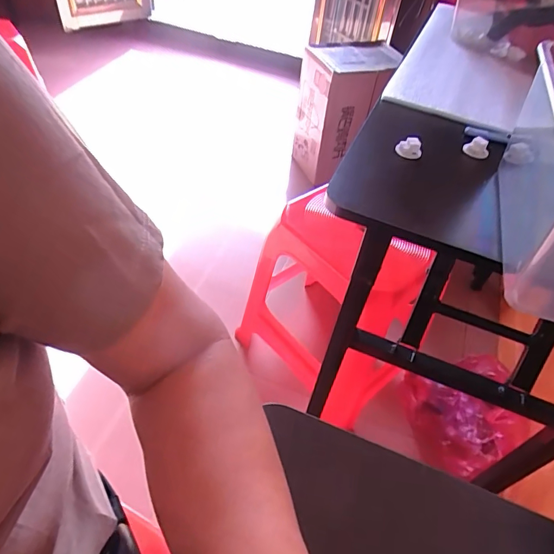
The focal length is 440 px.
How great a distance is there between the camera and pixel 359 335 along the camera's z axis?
0.65 metres

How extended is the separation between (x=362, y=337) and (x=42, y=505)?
1.530ft

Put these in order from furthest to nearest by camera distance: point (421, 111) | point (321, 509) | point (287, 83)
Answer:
point (287, 83), point (421, 111), point (321, 509)

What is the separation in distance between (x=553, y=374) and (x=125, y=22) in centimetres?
243.5

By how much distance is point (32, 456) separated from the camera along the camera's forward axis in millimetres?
233

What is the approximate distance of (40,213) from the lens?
181mm

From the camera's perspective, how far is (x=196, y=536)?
21.4 cm

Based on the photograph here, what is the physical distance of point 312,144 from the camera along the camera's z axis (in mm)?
1654

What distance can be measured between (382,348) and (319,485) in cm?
39.1

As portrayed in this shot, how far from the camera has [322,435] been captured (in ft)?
0.99

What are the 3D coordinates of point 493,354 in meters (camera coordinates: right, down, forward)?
(0.580, 0.209, 1.166)

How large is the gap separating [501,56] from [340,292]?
54.5 cm

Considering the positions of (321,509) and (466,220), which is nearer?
(321,509)

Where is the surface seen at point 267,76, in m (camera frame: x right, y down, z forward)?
(-0.050, -1.050, 2.276)

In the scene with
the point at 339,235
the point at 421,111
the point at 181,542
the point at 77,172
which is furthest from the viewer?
the point at 339,235

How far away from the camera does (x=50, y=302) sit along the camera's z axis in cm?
20.3

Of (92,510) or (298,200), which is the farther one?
(298,200)

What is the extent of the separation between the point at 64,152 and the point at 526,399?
657 millimetres

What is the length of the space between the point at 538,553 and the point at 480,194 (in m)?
0.42

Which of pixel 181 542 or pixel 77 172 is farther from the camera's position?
pixel 181 542

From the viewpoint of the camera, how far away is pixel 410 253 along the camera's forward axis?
82.7cm

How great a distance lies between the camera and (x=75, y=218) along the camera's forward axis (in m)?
0.19

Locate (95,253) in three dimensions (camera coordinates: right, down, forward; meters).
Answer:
(-0.085, -0.011, 0.203)
